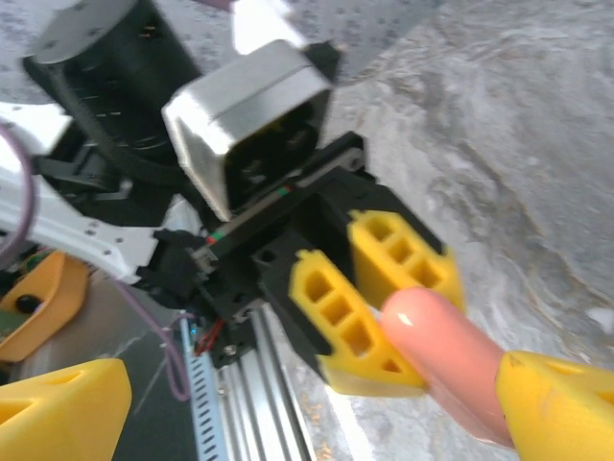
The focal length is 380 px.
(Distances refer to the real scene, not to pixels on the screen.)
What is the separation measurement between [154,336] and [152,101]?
51.3 cm

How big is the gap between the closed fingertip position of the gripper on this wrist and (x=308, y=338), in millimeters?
38

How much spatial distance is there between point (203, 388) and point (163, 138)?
40.3 cm

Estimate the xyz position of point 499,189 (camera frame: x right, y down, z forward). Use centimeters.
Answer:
(21.1, -4.6, 41.2)

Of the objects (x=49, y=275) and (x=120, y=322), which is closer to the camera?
(x=120, y=322)

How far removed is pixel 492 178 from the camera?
0.423 meters

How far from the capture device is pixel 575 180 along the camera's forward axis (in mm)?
374

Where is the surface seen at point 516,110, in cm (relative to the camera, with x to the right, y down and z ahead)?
(25.2, -14.5, 45.0)

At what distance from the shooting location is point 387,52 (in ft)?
2.123

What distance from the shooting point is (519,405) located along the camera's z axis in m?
0.085

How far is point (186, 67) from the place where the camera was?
0.593 ft

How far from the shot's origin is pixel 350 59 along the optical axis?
2.335 ft

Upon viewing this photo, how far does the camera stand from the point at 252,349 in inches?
18.98

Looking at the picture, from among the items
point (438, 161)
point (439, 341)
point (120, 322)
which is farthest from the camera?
point (120, 322)

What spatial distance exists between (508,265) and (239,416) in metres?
0.344

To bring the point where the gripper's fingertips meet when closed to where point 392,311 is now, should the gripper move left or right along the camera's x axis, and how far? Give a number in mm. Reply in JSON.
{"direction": "right", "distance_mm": 27}

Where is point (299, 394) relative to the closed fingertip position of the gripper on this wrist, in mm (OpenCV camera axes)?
(-11, 146, 323)

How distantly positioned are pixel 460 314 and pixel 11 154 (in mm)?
314

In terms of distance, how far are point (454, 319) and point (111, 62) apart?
0.165m

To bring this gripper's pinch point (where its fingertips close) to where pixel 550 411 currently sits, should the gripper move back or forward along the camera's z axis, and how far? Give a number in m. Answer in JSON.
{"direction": "back", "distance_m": 0.019}

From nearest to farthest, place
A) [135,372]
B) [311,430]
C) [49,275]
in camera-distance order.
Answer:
[311,430] < [135,372] < [49,275]

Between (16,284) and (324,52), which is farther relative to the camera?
(16,284)

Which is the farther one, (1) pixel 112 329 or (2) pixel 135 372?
(1) pixel 112 329

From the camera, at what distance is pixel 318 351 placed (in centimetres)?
13.0

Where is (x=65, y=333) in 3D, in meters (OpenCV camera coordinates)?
(-0.490, 0.207, 0.749)

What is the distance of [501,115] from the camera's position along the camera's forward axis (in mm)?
459
